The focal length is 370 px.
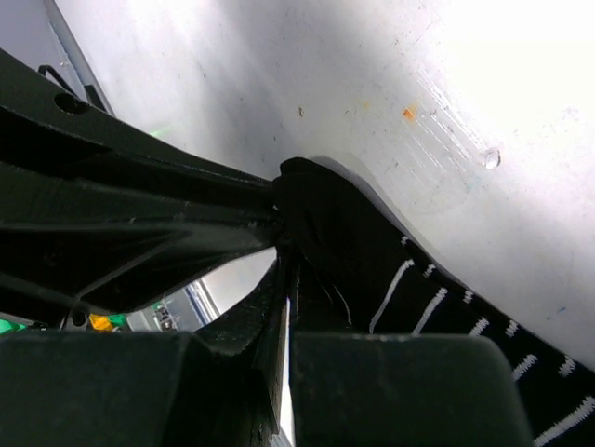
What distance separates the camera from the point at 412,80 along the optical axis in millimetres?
75

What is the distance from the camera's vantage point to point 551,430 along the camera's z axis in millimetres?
71

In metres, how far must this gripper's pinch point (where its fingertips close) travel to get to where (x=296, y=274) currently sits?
0.025

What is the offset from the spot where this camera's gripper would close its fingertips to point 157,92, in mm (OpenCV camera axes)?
(-91, -103, 88)

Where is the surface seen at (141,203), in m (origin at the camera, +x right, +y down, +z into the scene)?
(-0.051, -0.006, 0.113)

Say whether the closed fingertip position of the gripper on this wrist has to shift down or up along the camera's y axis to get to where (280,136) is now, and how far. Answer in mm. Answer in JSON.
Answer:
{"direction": "up", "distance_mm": 48}

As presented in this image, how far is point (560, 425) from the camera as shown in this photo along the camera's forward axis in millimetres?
70

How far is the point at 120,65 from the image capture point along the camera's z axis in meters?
0.299

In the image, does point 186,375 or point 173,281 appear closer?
point 186,375

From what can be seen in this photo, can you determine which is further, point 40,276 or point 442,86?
point 40,276

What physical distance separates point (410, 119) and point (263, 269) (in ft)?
0.466

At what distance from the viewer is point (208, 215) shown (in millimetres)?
120

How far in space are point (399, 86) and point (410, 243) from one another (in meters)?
0.038

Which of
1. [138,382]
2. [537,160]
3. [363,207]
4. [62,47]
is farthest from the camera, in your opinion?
[62,47]

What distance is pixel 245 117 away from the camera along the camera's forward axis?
14.5 cm

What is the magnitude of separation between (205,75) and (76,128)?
67mm

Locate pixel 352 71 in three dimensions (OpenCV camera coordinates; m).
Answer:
(0.011, -0.036, 0.088)

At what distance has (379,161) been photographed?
9.2 cm

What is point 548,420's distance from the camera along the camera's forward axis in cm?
7.1

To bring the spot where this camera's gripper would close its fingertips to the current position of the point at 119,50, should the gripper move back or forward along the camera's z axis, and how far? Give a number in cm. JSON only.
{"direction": "forward", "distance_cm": 13.3}

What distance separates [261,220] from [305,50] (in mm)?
57

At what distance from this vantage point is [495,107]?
0.063 m

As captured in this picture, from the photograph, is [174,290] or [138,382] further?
[174,290]

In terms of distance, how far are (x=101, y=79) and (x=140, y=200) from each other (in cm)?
36.3

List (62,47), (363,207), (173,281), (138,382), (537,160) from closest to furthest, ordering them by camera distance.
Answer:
(138,382), (537,160), (363,207), (173,281), (62,47)

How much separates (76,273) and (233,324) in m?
0.082

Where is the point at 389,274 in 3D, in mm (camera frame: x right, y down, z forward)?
(23, 14, 100)
